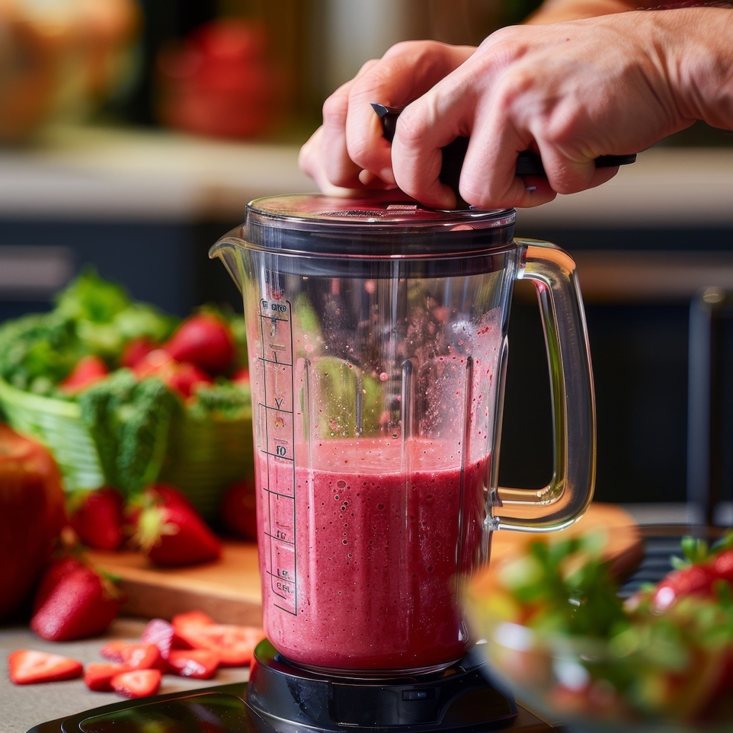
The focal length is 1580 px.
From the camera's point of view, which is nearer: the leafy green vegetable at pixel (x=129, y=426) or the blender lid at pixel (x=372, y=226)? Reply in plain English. the blender lid
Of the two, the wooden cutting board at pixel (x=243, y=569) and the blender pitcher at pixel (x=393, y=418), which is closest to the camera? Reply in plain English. I'd say the blender pitcher.
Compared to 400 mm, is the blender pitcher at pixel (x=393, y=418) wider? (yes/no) No.
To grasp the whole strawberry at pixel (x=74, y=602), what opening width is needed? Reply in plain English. I'd estimate 44 mm.
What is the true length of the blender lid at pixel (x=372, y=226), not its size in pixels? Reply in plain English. It's about 125 mm long.
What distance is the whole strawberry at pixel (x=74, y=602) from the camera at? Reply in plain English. Approximately 863 mm.
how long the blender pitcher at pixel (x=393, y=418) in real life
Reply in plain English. 226 mm or so.
